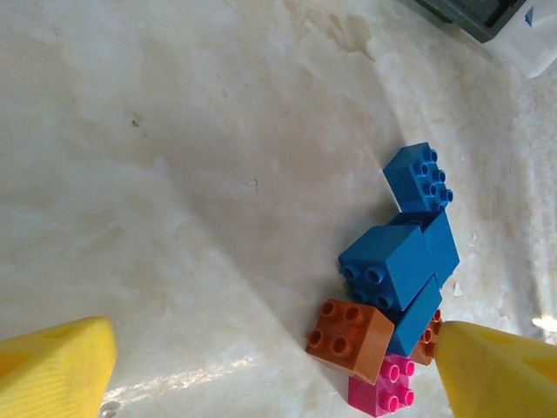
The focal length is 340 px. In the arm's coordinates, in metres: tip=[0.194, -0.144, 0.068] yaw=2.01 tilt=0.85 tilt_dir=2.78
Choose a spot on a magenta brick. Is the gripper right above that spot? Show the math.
Magenta brick: pixel (378, 400)
Going straight down, the gripper lands at: (184, 306)
Error right in the image ≈ 0.104 m
Error up in the image ≈ -0.058 m
Image right, in the arm's axes = (cos(yaw), sin(yaw)) = (cos(2.01), sin(2.01)) = (-0.425, 0.905)
Image up, in the arm's axes = (-sin(yaw), cos(yaw)) = (-0.905, -0.425)
Move = error right * image right + error up * image up = 0.104 * (-0.425, 0.905) + (-0.058) * (-0.905, -0.425) = (0.008, 0.119) m
Goal = tip + move = (0.194, -0.144) + (0.008, 0.119) = (0.202, -0.025) m
Length of the move = sqrt(0.008^2 + 0.119^2) = 0.119 m
Lined up (within 0.02 m)? 0.119 >= 0.02, so no
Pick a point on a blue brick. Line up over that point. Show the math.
Blue brick: pixel (412, 173)
Going straight down, the gripper lands at: (184, 306)
Error right in the image ≈ 0.141 m
Error up in the image ≈ 0.071 m
Image right, in the arm's axes = (cos(yaw), sin(yaw)) = (cos(2.01), sin(2.01)) = (-0.425, 0.905)
Image up, in the arm's axes = (-sin(yaw), cos(yaw)) = (-0.905, -0.425)
Move = error right * image right + error up * image up = 0.141 * (-0.425, 0.905) + 0.071 * (-0.905, -0.425) = (-0.124, 0.097) m
Goal = tip + move = (0.194, -0.144) + (-0.124, 0.097) = (0.070, -0.047) m
Length of the move = sqrt((-0.124)^2 + 0.097^2) = 0.157 m
Lined up before the move (within 0.02 m)? 0.157 >= 0.02, so no
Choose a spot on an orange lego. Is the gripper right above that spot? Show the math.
Orange lego: pixel (349, 339)
Going straight down, the gripper lands at: (184, 306)
Error right in the image ≈ 0.073 m
Error up in the image ≈ -0.020 m
Image right, in the arm's axes = (cos(yaw), sin(yaw)) = (cos(2.01), sin(2.01)) = (-0.425, 0.905)
Image up, in the arm's axes = (-sin(yaw), cos(yaw)) = (-0.905, -0.425)
Move = error right * image right + error up * image up = 0.073 * (-0.425, 0.905) + (-0.020) * (-0.905, -0.425) = (-0.013, 0.075) m
Goal = tip + move = (0.194, -0.144) + (-0.013, 0.075) = (0.181, -0.069) m
Length of the move = sqrt((-0.013)^2 + 0.075^2) = 0.076 m
Lined up (within 0.02 m)? 0.076 >= 0.02, so no
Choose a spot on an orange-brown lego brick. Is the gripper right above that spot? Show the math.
Orange-brown lego brick: pixel (422, 354)
Going straight down, the gripper lands at: (184, 306)
Error right in the image ≈ 0.146 m
Error up in the image ≈ -0.041 m
Image right, in the arm's axes = (cos(yaw), sin(yaw)) = (cos(2.01), sin(2.01)) = (-0.425, 0.905)
Image up, in the arm's axes = (-sin(yaw), cos(yaw)) = (-0.905, -0.425)
Move = error right * image right + error up * image up = 0.146 * (-0.425, 0.905) + (-0.041) * (-0.905, -0.425) = (-0.025, 0.150) m
Goal = tip + move = (0.194, -0.144) + (-0.025, 0.150) = (0.169, 0.006) m
Length of the move = sqrt((-0.025)^2 + 0.150^2) = 0.152 m
Lined up (within 0.02 m)? 0.152 >= 0.02, so no
